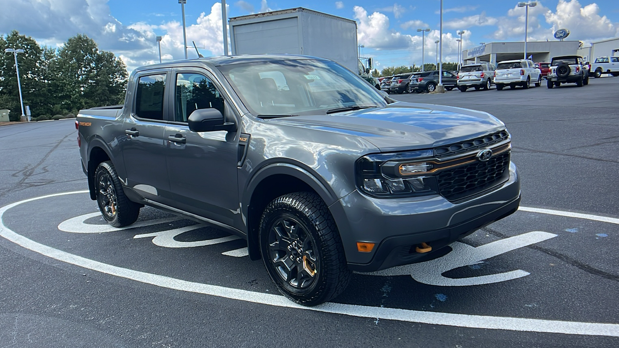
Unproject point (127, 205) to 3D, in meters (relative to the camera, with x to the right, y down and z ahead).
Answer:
(-2.05, 0.36, 5.72)

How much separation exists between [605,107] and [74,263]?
16.1m

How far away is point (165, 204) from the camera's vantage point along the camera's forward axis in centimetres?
497

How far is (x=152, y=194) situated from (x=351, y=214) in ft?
8.82

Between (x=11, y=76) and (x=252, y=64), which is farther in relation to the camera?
(x=11, y=76)

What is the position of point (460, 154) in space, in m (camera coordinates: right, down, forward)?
(1.00, -0.13, 3.29)

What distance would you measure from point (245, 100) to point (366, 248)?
5.46ft

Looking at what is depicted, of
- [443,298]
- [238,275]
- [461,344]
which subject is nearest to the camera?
[461,344]

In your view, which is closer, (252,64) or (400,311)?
(400,311)

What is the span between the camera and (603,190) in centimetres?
621

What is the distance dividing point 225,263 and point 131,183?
5.12 ft

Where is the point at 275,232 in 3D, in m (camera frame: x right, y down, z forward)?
(-0.25, 0.43, 3.68)

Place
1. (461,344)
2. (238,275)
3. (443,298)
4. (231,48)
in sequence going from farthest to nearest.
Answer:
(231,48) → (238,275) → (443,298) → (461,344)

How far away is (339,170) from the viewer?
3163 millimetres

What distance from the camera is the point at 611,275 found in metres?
3.76

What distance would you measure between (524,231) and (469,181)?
1.88 m

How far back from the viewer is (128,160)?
5370 millimetres

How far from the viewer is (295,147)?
3.44 metres

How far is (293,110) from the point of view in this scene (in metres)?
4.11

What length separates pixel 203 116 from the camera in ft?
12.2

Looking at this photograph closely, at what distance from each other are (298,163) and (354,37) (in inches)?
816

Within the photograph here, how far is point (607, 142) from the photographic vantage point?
9.44 m

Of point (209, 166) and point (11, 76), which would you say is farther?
point (11, 76)
